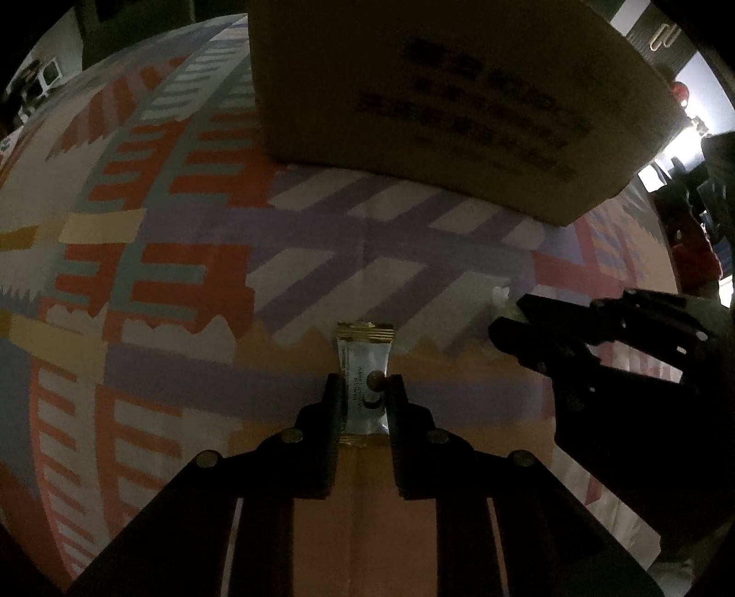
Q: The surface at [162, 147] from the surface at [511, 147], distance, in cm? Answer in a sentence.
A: The straight-line distance between the surface at [162, 147] and the surface at [511, 147] is 24cm.
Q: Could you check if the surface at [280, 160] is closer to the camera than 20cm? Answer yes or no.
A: yes
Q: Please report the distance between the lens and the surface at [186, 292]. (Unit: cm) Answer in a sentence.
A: Seen from the camera, the surface at [186, 292] lies at a depth of 13cm.
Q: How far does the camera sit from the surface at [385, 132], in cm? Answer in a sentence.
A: Seen from the camera, the surface at [385, 132] lies at a depth of 13cm.
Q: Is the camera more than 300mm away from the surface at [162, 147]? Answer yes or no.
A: no
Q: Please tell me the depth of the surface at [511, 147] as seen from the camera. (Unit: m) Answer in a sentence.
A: Looking through the camera, the surface at [511, 147] is about 0.12m away.
